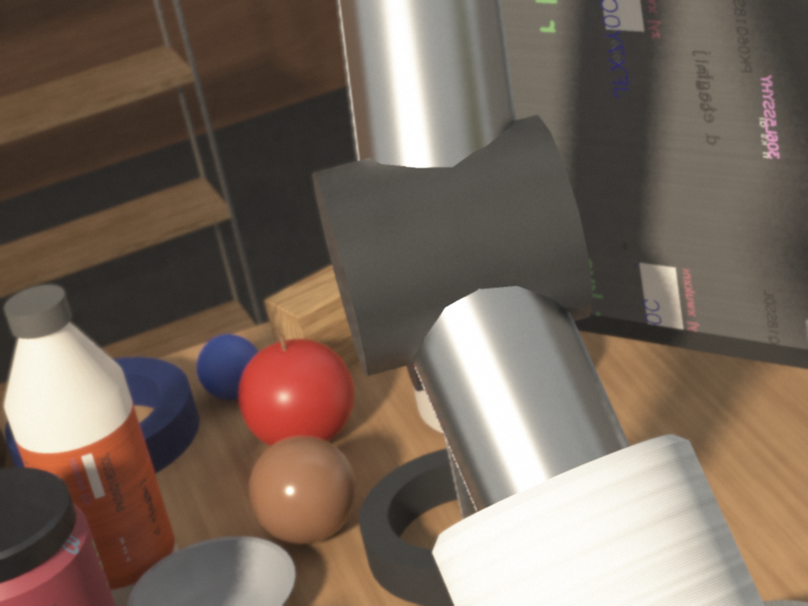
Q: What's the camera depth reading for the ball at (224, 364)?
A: 107 centimeters
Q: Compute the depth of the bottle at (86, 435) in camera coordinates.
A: 88 centimeters
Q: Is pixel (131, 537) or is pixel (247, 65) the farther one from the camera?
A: Pixel (247, 65)
